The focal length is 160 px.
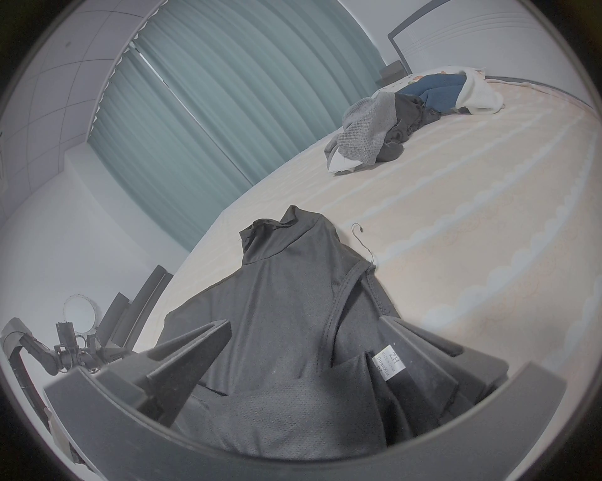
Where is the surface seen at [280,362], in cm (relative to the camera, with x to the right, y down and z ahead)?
(-1.9, 11.5, 13.0)

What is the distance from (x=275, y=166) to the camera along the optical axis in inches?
59.73

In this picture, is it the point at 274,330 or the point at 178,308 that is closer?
the point at 274,330

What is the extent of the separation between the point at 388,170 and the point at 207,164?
1.874 m

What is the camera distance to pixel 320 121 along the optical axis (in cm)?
124.1

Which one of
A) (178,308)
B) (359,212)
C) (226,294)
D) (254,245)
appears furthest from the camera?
(178,308)

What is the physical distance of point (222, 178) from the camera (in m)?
1.617

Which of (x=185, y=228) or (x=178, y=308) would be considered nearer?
(x=178, y=308)

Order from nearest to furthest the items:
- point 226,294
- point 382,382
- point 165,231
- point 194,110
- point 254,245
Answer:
point 382,382 < point 226,294 < point 254,245 < point 194,110 < point 165,231

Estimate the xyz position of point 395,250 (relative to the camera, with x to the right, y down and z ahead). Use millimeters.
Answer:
(94, 9, 148)

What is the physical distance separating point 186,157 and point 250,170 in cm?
79.4

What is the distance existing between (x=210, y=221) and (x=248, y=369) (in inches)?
87.91

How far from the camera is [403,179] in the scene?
0.684 ft

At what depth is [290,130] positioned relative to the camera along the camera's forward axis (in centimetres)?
130.2

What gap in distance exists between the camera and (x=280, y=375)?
0.120 metres

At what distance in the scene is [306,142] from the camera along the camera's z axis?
1.359 meters

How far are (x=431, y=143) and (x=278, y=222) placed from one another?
1.114 feet

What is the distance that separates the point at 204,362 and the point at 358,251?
0.547 ft

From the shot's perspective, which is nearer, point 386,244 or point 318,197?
point 386,244

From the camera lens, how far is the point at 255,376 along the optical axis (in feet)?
0.430

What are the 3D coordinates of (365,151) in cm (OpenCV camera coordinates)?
(11.7, -16.3, 26.1)

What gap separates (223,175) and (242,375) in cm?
186.4

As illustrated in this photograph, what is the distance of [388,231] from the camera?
0.168 metres
